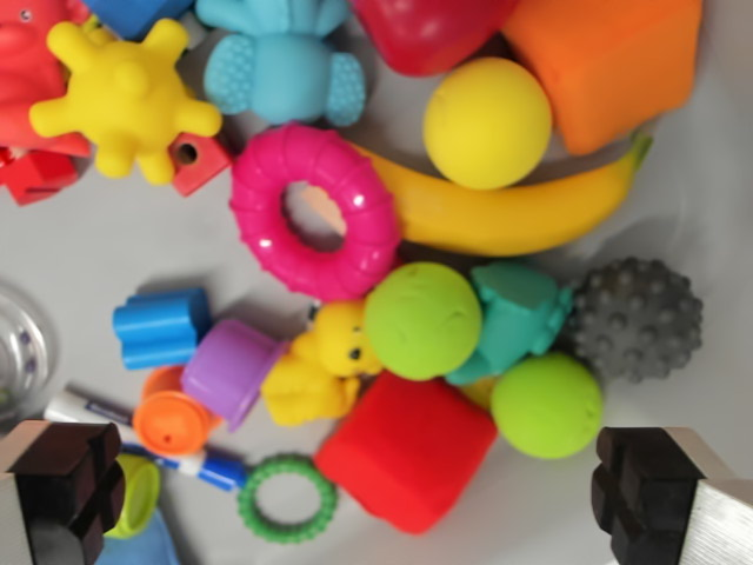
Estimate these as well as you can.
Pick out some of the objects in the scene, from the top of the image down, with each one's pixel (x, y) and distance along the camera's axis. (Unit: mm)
1. red apple: [417, 38], 260 mm
2. orange block: [606, 68], 279 mm
3. yellow star-shaped toy: [131, 100], 249 mm
4. yellow ball: [488, 124], 278 mm
5. pink ring: [273, 159], 283 mm
6. red cube: [197, 159], 298 mm
7. yellow banana: [433, 212], 303 mm
8. gray spiky ball: [633, 319], 302 mm
9. green ball: [424, 321], 284 mm
10. purple cup: [227, 370], 312 mm
11. green ball: [550, 406], 324 mm
12. red cube: [408, 450], 329 mm
13. blue marker: [224, 473], 368 mm
14. green ring: [251, 514], 386 mm

